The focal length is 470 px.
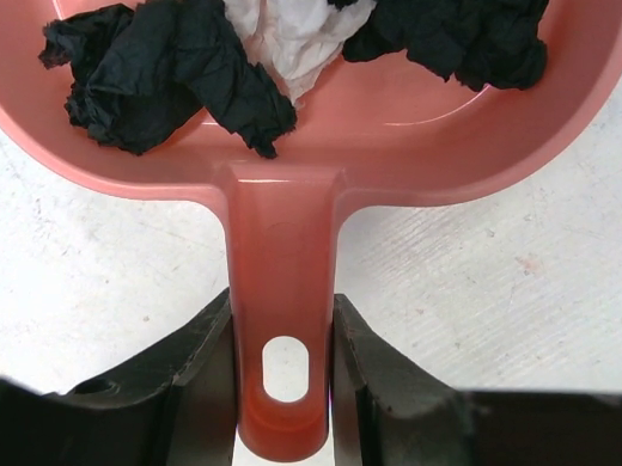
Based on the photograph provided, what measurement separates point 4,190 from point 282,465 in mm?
216

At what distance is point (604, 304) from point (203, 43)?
0.214 metres

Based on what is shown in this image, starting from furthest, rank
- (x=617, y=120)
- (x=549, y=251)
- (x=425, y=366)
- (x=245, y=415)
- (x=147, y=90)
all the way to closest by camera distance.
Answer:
1. (x=425, y=366)
2. (x=549, y=251)
3. (x=617, y=120)
4. (x=245, y=415)
5. (x=147, y=90)

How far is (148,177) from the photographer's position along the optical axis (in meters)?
0.109

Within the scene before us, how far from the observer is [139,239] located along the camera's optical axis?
23.7 cm

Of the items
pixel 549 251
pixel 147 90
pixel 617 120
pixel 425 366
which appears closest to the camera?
pixel 147 90

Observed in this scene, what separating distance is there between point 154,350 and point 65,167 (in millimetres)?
46

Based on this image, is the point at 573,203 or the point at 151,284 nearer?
the point at 573,203

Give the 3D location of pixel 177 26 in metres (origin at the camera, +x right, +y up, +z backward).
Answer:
(-0.028, 0.044, -0.100)

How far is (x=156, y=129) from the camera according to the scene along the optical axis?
0.112 metres

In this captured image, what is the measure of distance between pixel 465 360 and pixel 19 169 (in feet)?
0.803

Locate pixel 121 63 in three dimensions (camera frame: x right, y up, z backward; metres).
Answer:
(-0.039, 0.035, -0.097)

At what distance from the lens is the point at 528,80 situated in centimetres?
10.9

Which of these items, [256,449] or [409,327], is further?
[409,327]

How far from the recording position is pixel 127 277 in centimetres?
24.5

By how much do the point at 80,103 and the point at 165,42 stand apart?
0.084 ft

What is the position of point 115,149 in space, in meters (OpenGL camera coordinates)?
(-0.048, 0.020, -0.115)

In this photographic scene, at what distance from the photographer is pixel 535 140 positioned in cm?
10.3

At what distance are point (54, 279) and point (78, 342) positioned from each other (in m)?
0.040

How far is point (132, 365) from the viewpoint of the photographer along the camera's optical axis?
0.085 meters

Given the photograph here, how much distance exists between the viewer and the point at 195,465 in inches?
3.23

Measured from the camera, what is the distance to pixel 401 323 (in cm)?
23.6

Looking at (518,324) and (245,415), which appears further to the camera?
(518,324)
